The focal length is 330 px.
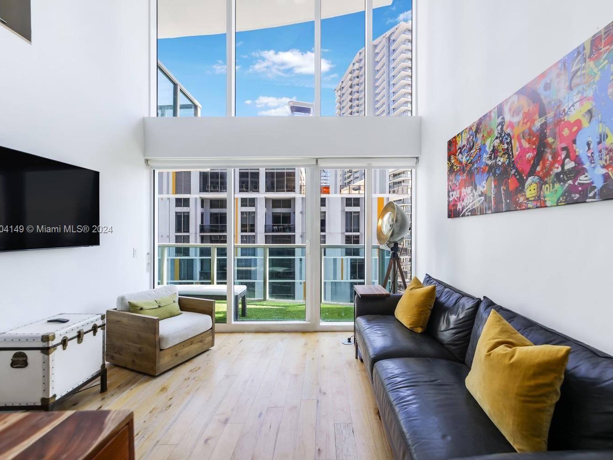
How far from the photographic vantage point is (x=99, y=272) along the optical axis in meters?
3.20

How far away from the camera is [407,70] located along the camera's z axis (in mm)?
4013

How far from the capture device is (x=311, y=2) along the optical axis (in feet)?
13.2

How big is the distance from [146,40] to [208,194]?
1.98 metres

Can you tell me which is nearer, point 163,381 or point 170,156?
point 163,381

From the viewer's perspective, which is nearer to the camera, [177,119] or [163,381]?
[163,381]

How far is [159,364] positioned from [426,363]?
2213 millimetres

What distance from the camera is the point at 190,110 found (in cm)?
414

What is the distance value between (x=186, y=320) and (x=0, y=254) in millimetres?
1483

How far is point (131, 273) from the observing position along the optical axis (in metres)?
3.74

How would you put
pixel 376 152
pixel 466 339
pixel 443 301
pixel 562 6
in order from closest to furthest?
pixel 562 6 < pixel 466 339 < pixel 443 301 < pixel 376 152

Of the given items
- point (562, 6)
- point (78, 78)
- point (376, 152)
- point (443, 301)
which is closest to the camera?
point (562, 6)

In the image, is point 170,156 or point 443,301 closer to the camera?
point 443,301

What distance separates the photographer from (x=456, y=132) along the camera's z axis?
9.02 ft

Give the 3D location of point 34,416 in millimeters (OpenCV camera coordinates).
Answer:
(-848, 583, 1060)

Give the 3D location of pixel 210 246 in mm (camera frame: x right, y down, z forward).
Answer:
(-1221, 210, 4252)

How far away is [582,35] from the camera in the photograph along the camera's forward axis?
141 centimetres

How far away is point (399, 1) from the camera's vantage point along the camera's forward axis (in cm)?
396

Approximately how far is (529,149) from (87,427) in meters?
2.27

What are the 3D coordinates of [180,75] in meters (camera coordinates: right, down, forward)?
(-1.60, -1.98, 4.27)

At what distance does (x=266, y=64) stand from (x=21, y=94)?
2589 mm

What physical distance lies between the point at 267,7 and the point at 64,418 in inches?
179

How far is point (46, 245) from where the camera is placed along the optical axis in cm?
255
